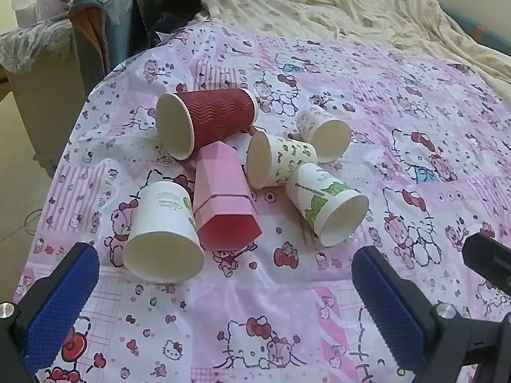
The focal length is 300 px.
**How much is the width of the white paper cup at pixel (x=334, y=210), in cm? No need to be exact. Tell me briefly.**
6 centimeters wide.

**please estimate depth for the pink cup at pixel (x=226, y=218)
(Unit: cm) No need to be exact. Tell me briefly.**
Close to 28 centimeters.

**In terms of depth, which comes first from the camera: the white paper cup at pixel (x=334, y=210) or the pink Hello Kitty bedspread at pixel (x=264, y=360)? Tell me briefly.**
The pink Hello Kitty bedspread, it seems.

